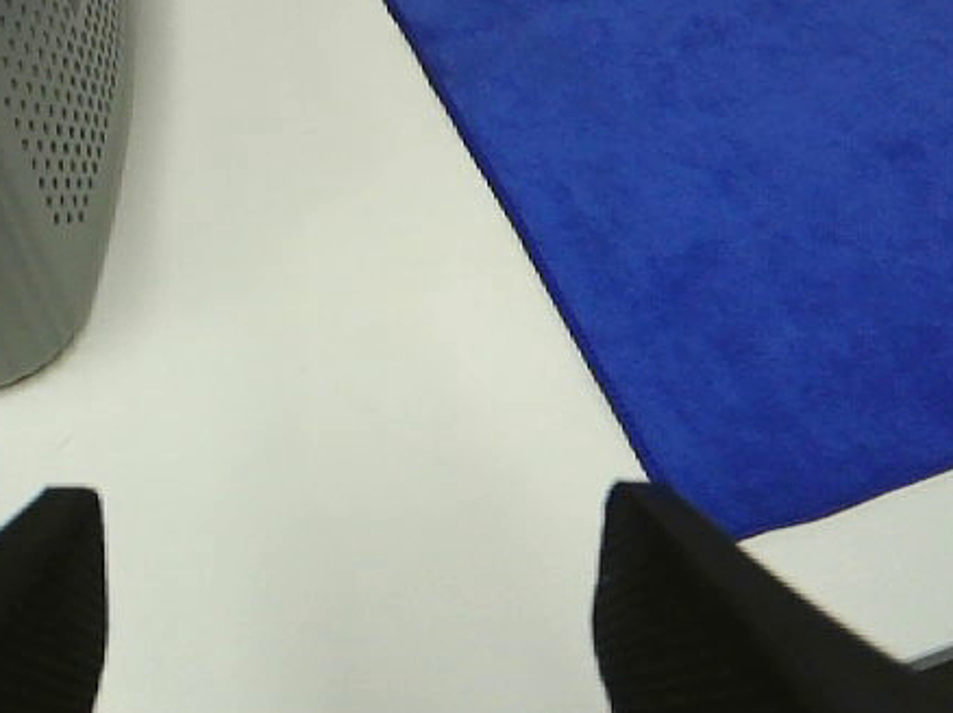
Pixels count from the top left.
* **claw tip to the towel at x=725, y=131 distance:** 44.4 cm
